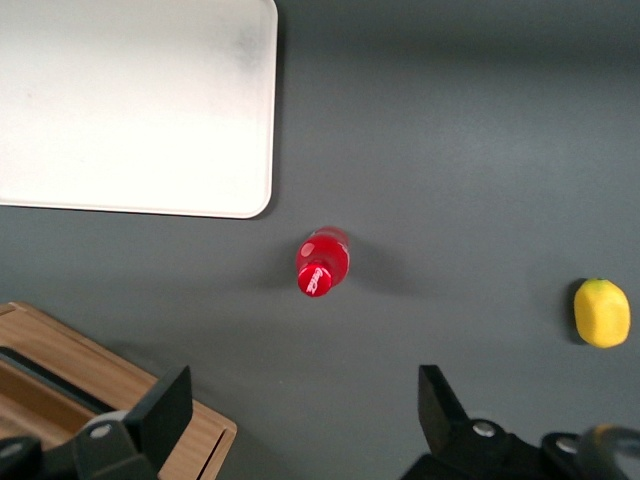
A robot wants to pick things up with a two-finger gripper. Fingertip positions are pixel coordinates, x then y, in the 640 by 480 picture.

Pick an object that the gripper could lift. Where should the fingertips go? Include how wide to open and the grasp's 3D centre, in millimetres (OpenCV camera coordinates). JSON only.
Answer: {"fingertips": [[292, 255], [350, 273]], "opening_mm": 51, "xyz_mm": [-3, 20, 327]}

